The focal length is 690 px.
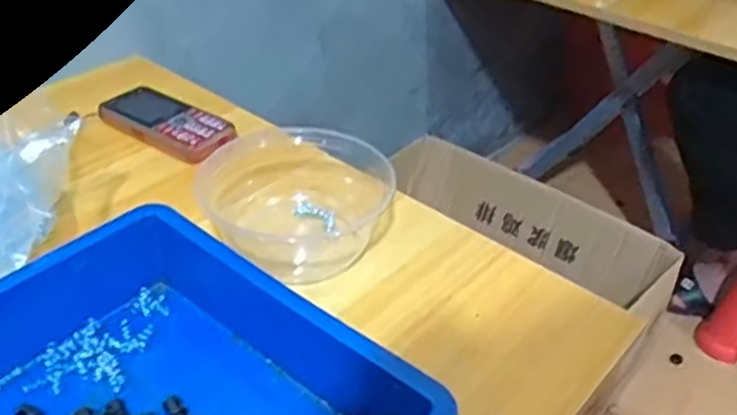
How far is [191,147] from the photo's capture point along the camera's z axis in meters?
0.596

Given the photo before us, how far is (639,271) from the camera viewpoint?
1.024 metres

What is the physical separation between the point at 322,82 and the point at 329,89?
18mm

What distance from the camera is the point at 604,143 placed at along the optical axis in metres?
1.379

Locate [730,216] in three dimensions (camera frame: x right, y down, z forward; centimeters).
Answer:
(56.0, 1.4, 107.1)

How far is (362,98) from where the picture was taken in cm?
113.5

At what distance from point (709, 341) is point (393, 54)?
27.45 inches

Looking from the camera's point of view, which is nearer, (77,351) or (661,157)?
(77,351)

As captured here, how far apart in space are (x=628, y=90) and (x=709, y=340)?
42.8 centimetres

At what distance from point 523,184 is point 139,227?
78.0 cm

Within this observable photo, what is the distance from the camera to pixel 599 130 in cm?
136.3

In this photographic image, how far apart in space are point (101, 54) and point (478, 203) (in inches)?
25.25

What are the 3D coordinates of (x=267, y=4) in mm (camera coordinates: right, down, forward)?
(-138, -278, 948)

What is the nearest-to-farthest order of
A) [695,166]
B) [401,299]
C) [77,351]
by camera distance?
[77,351]
[401,299]
[695,166]

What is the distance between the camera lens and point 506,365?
0.436 m

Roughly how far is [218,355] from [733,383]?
3.216ft

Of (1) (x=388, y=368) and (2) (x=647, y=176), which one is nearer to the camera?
(1) (x=388, y=368)

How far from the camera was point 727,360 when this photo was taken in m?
1.114

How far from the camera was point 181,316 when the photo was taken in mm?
448

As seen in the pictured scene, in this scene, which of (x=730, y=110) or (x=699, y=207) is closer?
(x=730, y=110)

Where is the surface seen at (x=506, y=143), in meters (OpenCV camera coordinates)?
(0.326, -0.150, 1.633)

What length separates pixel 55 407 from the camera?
0.391 metres

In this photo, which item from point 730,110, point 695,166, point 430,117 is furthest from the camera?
point 430,117
